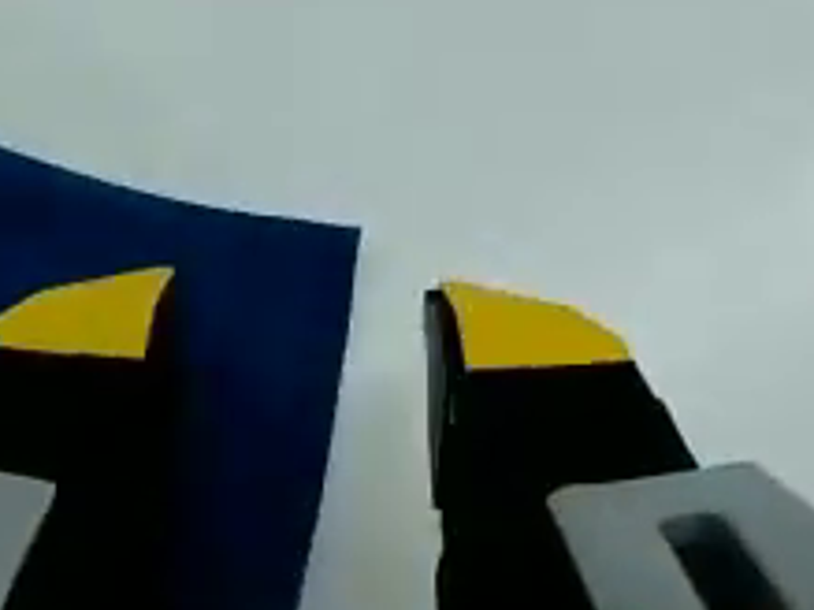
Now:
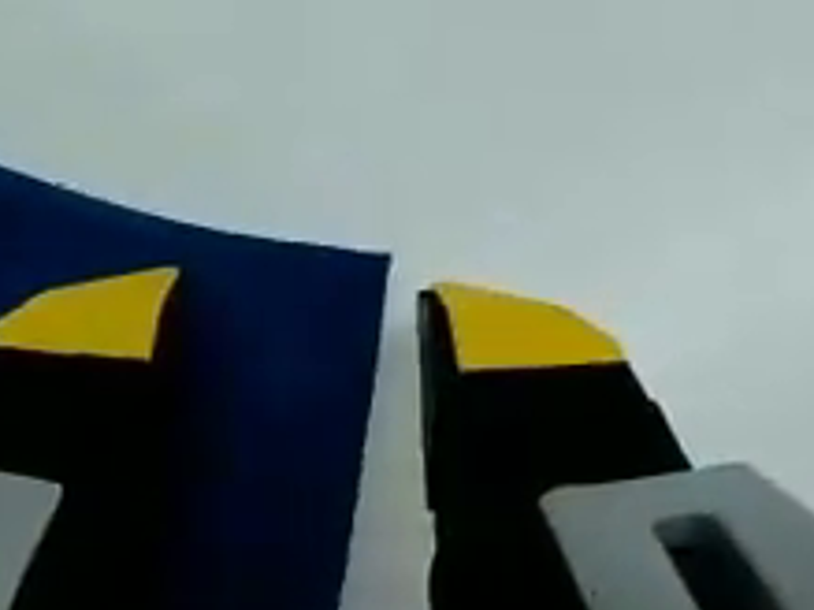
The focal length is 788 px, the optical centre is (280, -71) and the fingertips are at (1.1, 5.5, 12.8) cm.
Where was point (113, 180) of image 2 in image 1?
[126, 166]
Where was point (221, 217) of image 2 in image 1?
[224, 199]
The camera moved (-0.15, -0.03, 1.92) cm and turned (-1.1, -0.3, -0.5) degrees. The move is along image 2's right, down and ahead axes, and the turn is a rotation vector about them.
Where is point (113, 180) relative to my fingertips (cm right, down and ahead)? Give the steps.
Match in image 1: (126, 166)
Lens distortion: small
With the camera's turn undone = (126, 166) rotated by (1.1, 0.3, 0.5) degrees = (129, 148)
Shift in y = 148 - 180 = -32 px
Pixels from centre = 148 - (-71) = 219 px
Depth = (focal length * move down - pixels from centre * move ahead) / shift = (788 * (-0.03) - 219 * 1.92) / (-32) = (-23.64 - 420.48) / (-32) = -444.12 / (-32) = 13.9 cm
Right of the camera ~ -3.1 cm
Down from the camera ~ 4.7 cm
Offset = (right, down, depth) - fingertips = (-3.1, 4.7, 13.9) - (1.1, 5.5, 12.8) = (-4.2, -0.8, 1.1) cm
If I closed now, would that point be between the fingertips? maybe
